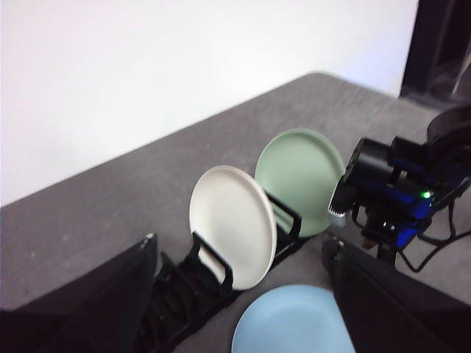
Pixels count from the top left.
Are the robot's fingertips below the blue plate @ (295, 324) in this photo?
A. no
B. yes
A

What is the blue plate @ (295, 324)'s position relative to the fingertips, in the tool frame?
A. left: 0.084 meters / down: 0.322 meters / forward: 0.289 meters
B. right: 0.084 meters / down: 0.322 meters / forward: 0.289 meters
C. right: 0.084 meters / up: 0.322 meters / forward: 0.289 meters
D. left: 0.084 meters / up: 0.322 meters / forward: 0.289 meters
B

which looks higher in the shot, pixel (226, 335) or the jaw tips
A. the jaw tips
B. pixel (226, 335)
A

